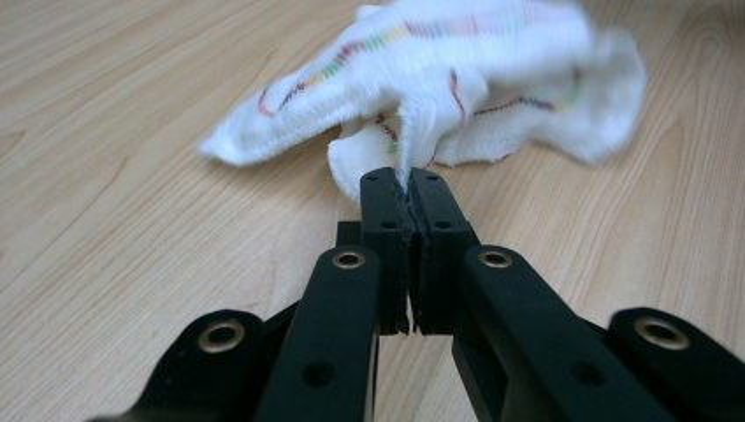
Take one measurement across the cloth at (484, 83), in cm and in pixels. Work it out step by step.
Physical span: about 22.1 cm
Endpoints: (220, 124), (640, 59)
Apparent span = sqrt((640 - 220)^2 + (124 - 59)^2) = 425 px
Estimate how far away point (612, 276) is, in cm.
16.0
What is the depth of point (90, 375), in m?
0.134
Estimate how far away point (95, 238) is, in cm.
16.6
